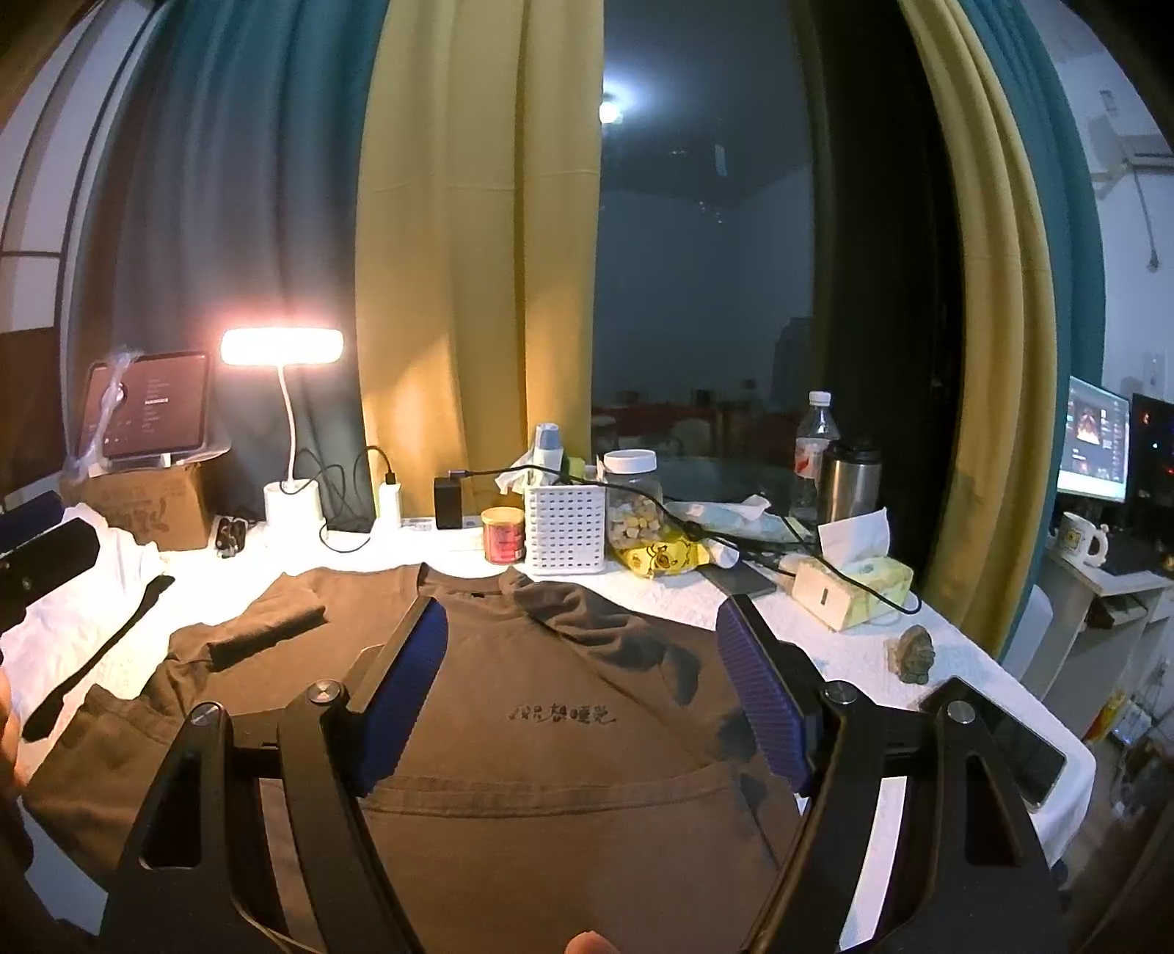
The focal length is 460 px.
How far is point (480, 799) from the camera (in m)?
0.23
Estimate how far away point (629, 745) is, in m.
0.28
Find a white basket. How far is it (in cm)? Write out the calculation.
Location: (564, 518)
Edges: (525, 530), (604, 530)
Span in pixels = 604 - 525 = 79 px
Real span ≈ 9.4 cm
Distance = focal length * real span / span in pixels = 460 * 9.4 / 79 = 54.7 cm
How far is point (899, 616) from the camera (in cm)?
41.2
